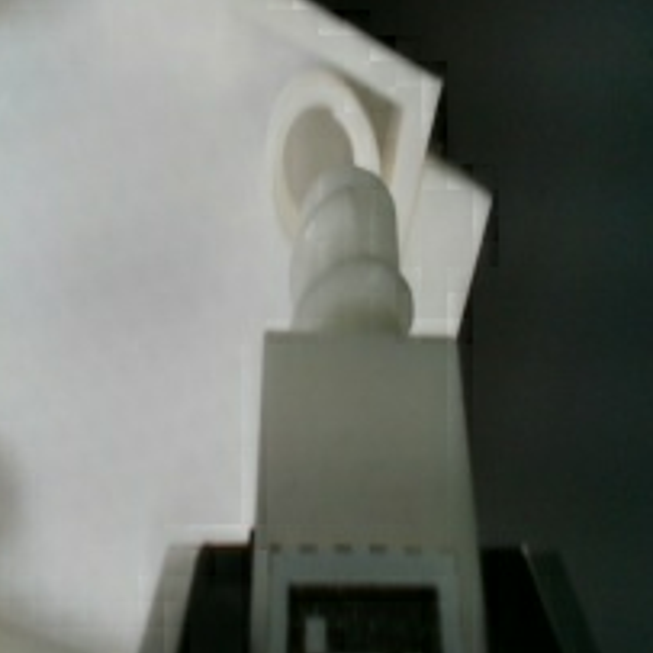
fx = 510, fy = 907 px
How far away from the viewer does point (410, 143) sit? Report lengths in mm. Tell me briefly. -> About 92 mm from the camera.
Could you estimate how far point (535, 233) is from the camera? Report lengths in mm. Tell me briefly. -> Roughly 173 mm from the viewpoint.
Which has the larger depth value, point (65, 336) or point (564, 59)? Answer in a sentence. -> I'd go with point (564, 59).
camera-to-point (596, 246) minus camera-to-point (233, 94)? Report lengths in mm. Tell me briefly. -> 74 mm behind.
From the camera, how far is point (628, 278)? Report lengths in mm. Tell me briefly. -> Close to 179 mm.
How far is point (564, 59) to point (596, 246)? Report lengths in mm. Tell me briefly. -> Close to 39 mm.
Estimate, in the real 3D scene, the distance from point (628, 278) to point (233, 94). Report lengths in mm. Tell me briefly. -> About 147 mm, straight-line.
